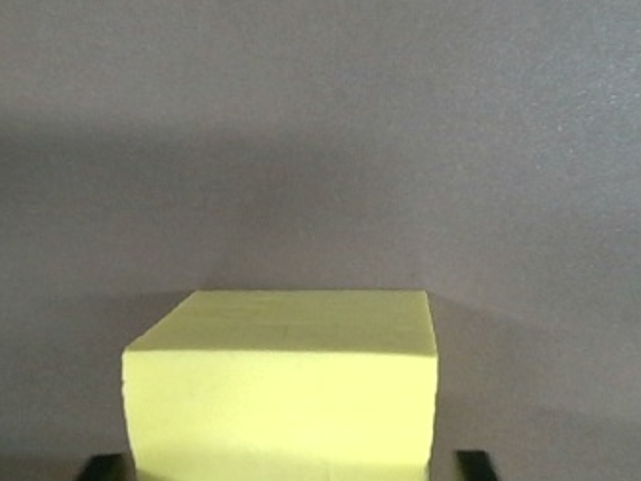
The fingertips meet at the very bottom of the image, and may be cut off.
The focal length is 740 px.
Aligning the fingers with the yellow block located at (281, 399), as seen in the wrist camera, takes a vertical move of 3 centimetres up.
